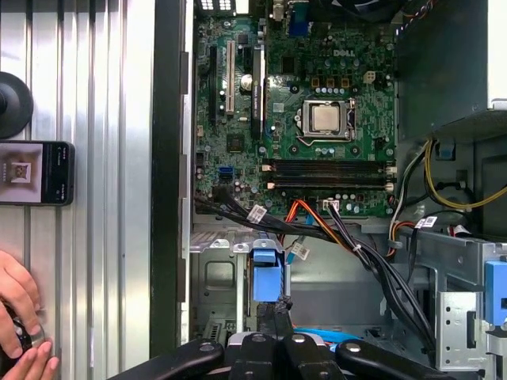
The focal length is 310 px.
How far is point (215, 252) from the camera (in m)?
0.39
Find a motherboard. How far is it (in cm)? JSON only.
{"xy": [295, 110], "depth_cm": 38.3}
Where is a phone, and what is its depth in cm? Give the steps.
Position in the image: (37, 168)
Opposite edges: (36, 205), (37, 141)
Size in the image = sqrt((37 - 36)^2 + (205 - 141)^2) = 64 px
True size: about 7.9 cm
Distance = focal length * true size / size in the image = 310 * 7.9 / 64 = 38.3 cm
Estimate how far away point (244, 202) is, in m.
0.38
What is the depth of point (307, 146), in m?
0.38
